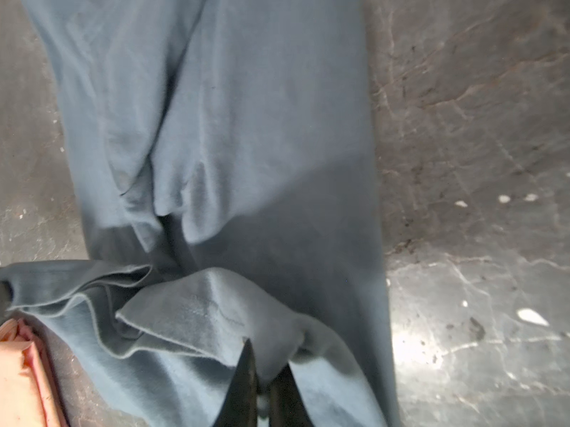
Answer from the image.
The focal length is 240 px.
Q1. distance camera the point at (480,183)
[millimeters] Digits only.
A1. 104

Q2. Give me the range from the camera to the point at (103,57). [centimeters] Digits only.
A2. 13.1

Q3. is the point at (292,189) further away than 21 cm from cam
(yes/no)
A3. No.

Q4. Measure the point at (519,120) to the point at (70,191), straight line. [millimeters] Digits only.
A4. 316

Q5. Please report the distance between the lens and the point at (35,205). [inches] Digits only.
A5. 9.6

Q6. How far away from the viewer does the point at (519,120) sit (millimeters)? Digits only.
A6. 97

